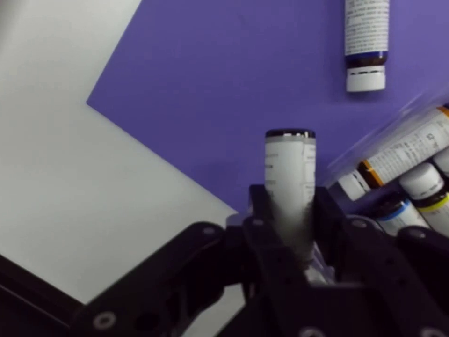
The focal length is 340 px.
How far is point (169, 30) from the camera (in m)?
0.233
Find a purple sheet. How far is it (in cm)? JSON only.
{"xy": [225, 69], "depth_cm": 23.3}
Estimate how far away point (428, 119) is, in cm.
19.5
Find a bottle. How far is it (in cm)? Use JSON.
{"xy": [433, 135], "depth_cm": 19.4}
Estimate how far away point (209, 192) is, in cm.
25.5
